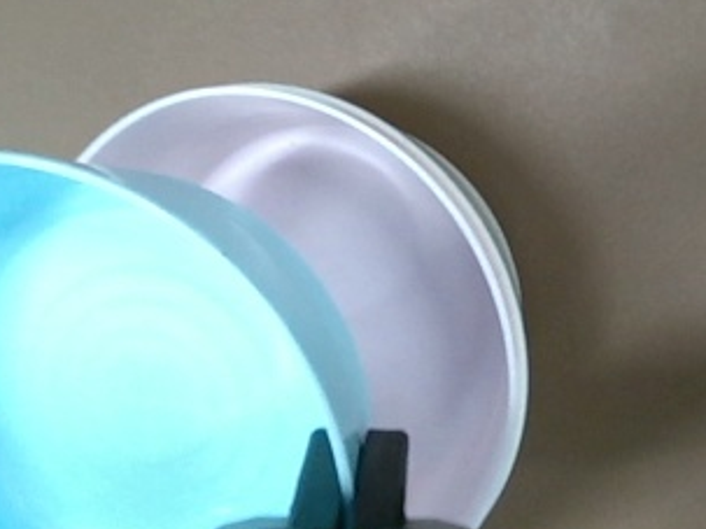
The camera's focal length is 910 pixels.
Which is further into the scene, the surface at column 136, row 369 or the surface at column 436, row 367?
The surface at column 436, row 367
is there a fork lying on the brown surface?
No, there's no fork in view.
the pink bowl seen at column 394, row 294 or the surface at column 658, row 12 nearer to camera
The surface at column 658, row 12
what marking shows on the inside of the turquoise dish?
Faint concentric rings are visible on its inside.
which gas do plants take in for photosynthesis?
Plants take in carbon dioxide for photosynthesis.
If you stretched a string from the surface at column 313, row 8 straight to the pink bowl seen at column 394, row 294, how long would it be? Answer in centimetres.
8.0 centimeters
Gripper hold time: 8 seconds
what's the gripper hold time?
The gripper hold time is 8 seconds.
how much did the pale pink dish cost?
I can't tell its price from the photo.
